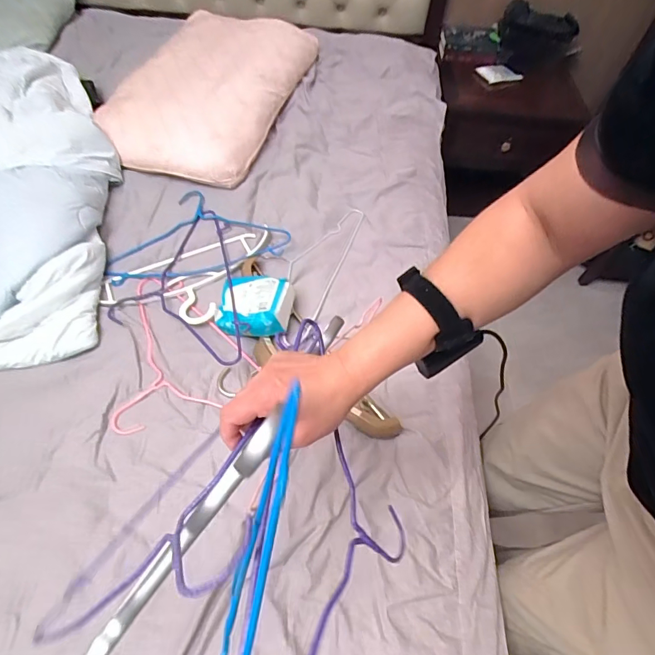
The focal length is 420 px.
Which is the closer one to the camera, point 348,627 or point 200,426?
point 348,627

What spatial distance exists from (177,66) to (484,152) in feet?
3.254

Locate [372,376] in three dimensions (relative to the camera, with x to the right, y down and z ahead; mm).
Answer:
(40, 43, 364)

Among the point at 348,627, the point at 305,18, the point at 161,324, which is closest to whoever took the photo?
the point at 348,627

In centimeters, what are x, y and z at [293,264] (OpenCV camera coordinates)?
(-6.9, -13.1, 86.6)

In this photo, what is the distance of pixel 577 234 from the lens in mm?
310

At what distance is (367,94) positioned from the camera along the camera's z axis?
3.807ft

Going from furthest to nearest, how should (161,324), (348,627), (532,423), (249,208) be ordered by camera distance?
(249,208) → (161,324) → (532,423) → (348,627)

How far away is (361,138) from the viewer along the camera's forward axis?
109.2cm

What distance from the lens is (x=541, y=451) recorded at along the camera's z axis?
60.2cm

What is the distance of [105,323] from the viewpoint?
2.491 ft

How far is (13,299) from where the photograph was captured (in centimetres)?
74.4

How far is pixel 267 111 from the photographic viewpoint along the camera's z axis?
1046 mm

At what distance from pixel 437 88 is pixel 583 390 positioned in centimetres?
104.8

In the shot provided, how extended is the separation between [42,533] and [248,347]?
38.8 cm

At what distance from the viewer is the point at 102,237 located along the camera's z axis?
871 millimetres

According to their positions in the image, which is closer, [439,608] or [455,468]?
[439,608]

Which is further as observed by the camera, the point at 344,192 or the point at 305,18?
the point at 305,18

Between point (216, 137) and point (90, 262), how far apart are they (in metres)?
0.387

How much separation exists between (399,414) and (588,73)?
59.51 inches

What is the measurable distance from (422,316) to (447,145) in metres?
1.208

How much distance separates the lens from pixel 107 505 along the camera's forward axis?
59.9 centimetres

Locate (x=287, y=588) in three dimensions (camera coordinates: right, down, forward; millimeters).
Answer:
(-52, 339, 547)
